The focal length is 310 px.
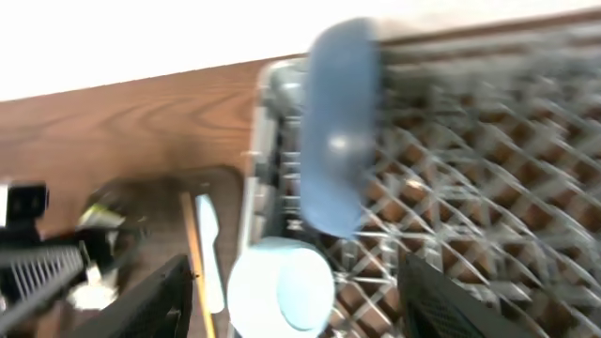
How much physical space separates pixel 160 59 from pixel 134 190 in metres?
0.245

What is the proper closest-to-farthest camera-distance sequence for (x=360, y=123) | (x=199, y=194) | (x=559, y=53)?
(x=360, y=123) < (x=559, y=53) < (x=199, y=194)

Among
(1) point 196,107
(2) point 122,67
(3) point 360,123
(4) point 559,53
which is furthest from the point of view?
(2) point 122,67

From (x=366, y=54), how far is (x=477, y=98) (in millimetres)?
287

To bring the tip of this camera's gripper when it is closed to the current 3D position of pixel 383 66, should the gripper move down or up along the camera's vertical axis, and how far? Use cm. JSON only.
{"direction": "up", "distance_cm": 16.6}

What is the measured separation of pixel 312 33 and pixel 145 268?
45.6cm

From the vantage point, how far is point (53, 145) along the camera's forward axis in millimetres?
625

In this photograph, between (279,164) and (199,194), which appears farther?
(199,194)

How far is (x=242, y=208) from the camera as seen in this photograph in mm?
457

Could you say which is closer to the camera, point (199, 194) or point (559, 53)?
point (559, 53)

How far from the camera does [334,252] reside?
393mm

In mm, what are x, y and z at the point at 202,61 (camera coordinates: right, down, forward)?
(-178, -197, 566)

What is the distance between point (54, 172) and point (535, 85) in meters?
0.820

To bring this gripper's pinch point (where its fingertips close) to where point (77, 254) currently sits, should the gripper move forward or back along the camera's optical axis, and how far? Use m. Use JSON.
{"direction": "forward", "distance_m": 0.161}

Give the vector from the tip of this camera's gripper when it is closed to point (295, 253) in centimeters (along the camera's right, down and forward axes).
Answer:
(-0.2, 5.3, 21.5)

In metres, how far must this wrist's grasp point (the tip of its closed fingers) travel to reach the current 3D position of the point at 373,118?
0.125

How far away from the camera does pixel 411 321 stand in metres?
0.089

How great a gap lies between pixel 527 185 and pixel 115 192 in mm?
622

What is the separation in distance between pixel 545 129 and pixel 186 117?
541 millimetres

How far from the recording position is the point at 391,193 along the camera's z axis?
1.312 feet

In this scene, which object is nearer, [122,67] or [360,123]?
[360,123]

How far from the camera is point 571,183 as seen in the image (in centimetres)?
34.9

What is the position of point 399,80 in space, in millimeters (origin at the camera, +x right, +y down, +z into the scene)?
(138, -118, 412)

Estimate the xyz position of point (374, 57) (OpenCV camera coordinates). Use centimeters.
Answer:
(5.0, -7.1, 19.7)

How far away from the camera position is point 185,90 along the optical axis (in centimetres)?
57.6

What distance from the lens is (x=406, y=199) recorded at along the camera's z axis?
395 millimetres

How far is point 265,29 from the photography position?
0.487m
